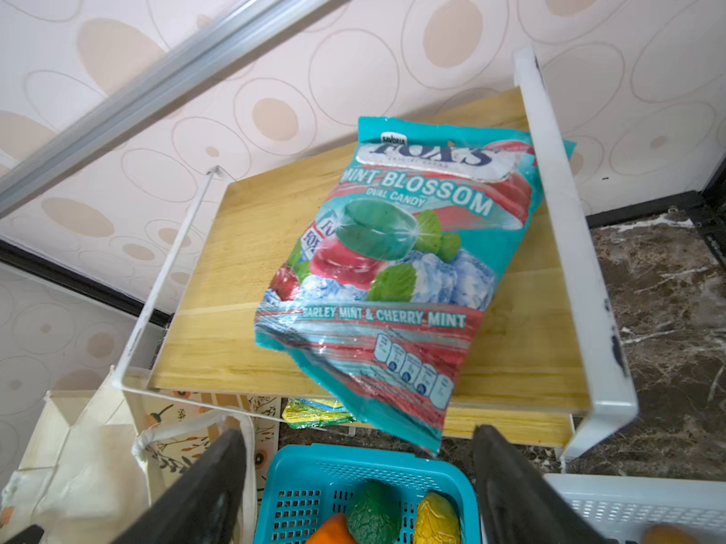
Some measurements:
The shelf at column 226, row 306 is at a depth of 23.6 cm.
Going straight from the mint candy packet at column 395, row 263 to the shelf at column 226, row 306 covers 15.6 cm.
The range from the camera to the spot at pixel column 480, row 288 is 12.9 cm.
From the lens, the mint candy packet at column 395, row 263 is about 14.3 cm away.
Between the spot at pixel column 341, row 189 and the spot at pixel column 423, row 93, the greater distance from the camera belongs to the spot at pixel column 423, row 93.
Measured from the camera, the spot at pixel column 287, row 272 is 17.5 cm away.
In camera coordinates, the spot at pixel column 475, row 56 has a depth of 32.4 cm.
